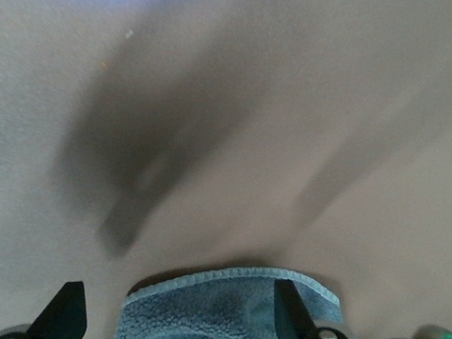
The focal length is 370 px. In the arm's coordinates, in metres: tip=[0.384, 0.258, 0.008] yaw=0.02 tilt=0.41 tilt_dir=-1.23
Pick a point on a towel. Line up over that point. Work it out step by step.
Towel: pixel (209, 319)
Where the gripper would land: (177, 263)
Error right in the image ≈ 0.013 m
Error up in the image ≈ -0.023 m
Image right, in the arm's axes = (cos(yaw), sin(yaw)) = (cos(0.02), sin(0.02)) = (1.000, 0.020)
Image up, in the arm's axes = (-sin(yaw), cos(yaw)) = (-0.020, 1.000)
Move = error right × image right + error up × image up = 0.013 × (1.000, 0.020) + (-0.023) × (-0.020, 1.000) = (0.013, -0.023) m
Goal = tip + move = (0.384, 0.258) + (0.013, -0.023) = (0.397, 0.235) m
Length of the move = √(0.013² + (-0.023)²) = 0.026 m
Lined up already (within 0.02 m)? 0.026 ≥ 0.02, so no
